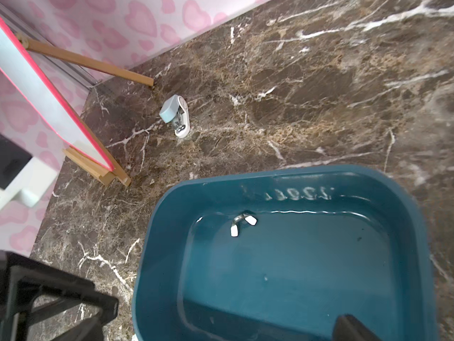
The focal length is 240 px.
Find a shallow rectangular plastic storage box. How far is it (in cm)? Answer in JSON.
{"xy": [238, 304], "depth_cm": 25.6}
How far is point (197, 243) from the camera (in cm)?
30.9
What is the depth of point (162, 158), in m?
0.413
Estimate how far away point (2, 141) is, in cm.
17.4
